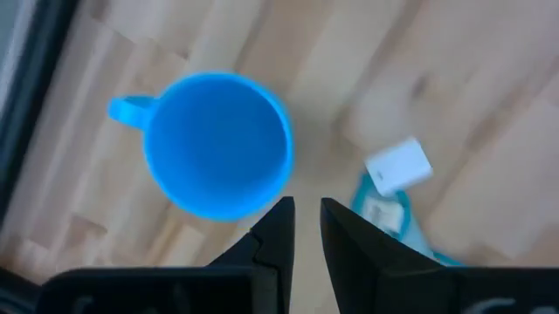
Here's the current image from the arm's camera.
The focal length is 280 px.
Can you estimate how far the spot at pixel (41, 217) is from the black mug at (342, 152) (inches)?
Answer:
black mug not found
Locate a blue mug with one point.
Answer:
(218, 143)
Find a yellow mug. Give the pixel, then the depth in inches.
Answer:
can't see any yellow mug
